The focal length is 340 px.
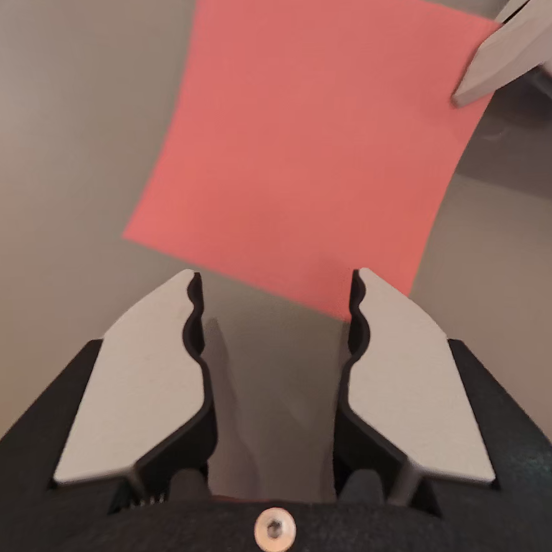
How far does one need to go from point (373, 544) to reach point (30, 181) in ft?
0.772

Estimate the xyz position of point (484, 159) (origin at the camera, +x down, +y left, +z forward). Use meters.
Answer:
(-0.063, -0.116, 0.188)

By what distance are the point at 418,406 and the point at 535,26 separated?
156 millimetres

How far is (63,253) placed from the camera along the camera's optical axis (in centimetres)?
18.6

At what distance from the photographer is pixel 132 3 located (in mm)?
227

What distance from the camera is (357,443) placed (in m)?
0.068

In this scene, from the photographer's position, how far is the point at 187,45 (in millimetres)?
217

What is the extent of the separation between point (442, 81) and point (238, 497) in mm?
221

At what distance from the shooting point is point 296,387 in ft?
0.533

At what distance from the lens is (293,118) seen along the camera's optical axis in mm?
190

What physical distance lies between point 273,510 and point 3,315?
19.3 cm

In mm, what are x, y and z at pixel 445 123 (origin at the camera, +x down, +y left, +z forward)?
(-75, -85, 172)

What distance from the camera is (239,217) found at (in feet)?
0.612

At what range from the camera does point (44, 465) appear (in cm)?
6.0

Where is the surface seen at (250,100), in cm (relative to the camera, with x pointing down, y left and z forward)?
(-9.7, 1.4, 19.6)

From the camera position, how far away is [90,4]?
0.228 m
